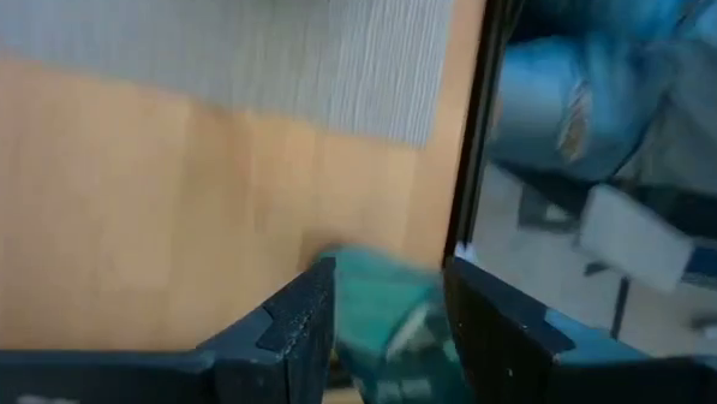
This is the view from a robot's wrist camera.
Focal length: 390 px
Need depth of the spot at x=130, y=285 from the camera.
around 27 centimeters

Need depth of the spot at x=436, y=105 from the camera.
around 37 centimeters

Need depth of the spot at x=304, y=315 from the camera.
around 7 centimeters

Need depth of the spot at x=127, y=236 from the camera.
around 26 centimeters

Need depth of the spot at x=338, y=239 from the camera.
around 34 centimeters

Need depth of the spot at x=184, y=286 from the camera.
around 28 centimeters

